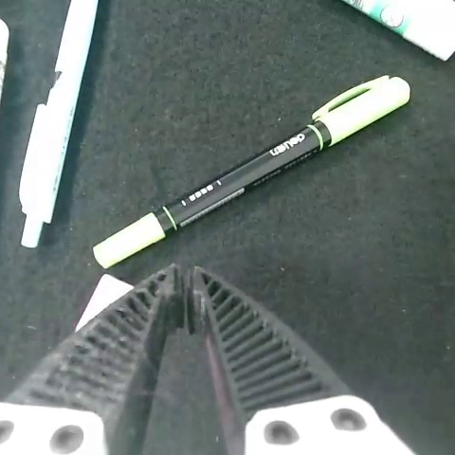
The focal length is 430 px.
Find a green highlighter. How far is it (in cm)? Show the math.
Position in the image: (366, 103)
Edges: (95, 258), (404, 81)
Span in pixels = sqrt((404 - 95)**2 + (258 - 81)**2) = 356 px
Real span ~ 14.2 cm
Distance from the camera = focal length * real span / span in pixels = 430 * 14.2 / 356 = 17.2 cm
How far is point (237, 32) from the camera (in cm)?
19.5
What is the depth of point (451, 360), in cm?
15.4
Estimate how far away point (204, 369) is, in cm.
15.6
